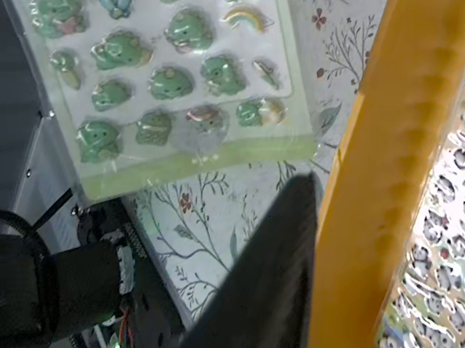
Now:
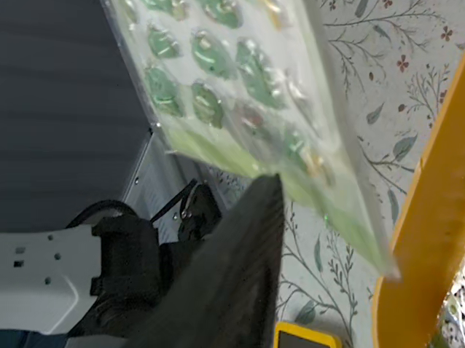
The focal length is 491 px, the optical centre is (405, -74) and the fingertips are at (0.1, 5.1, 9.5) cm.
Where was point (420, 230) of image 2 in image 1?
[350, 226]
